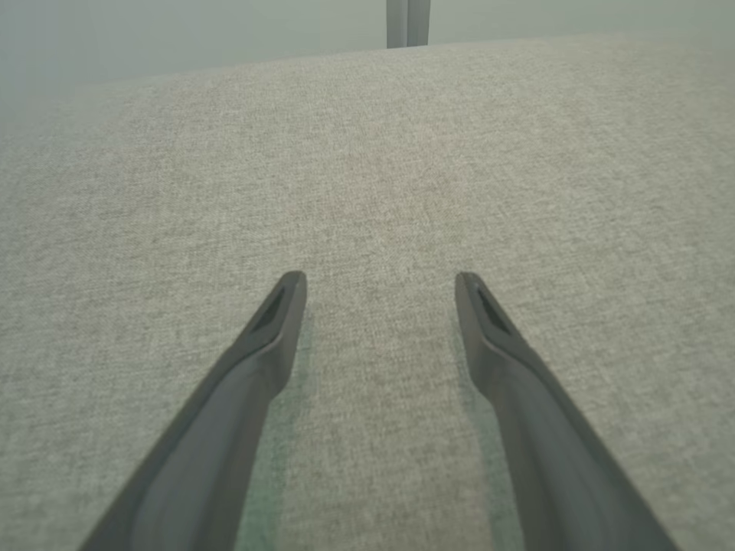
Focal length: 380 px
- viewer distance to the spot at (x=718, y=185) (cm): 14.1
- the spot at (x=164, y=194) depth from viewpoint (cm): 15.4
- range to the spot at (x=16, y=508) (cm): 8.5
